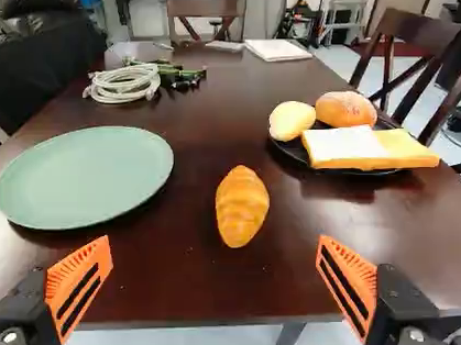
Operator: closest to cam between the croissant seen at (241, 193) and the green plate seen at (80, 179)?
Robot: the croissant
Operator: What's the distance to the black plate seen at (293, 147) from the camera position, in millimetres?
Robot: around 461 millimetres
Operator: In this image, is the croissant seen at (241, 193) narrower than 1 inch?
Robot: no
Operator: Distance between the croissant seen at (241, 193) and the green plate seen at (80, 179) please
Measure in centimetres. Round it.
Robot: around 25 centimetres
